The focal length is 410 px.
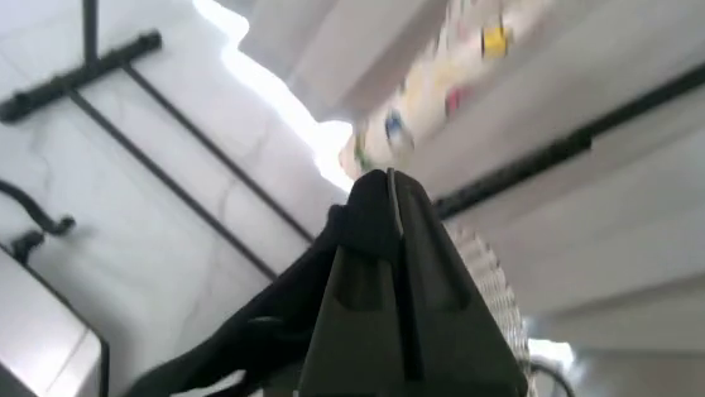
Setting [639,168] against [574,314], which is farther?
[574,314]

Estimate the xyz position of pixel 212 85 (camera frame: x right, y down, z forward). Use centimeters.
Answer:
(-36.9, -30.0, 107.6)

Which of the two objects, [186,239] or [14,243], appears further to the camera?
[186,239]

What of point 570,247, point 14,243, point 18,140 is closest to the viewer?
point 14,243

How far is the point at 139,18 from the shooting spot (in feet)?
3.373

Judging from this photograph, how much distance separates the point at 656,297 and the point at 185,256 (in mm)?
1206

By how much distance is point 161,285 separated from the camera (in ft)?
2.806

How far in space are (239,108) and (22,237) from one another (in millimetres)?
613

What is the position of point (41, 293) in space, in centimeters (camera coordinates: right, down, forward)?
(-41.4, 12.7, 53.7)

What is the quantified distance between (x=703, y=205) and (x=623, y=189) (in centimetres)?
14.7

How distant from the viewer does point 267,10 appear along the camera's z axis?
1.051 metres

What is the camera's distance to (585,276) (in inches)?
45.41

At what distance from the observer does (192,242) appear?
0.918 metres

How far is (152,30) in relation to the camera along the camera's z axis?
1.014m

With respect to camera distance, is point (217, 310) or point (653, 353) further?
point (653, 353)

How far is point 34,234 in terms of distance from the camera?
0.600 meters

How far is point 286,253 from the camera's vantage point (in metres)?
1.028

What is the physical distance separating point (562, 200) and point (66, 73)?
1199mm

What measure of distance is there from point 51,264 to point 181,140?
0.378 metres

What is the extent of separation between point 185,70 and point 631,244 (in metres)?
1.207

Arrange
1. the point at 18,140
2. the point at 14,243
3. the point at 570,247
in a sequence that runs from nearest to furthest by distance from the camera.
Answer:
the point at 14,243, the point at 18,140, the point at 570,247

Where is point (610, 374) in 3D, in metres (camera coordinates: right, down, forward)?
(0.809, 0.552, 1.273)

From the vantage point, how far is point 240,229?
98.7 cm
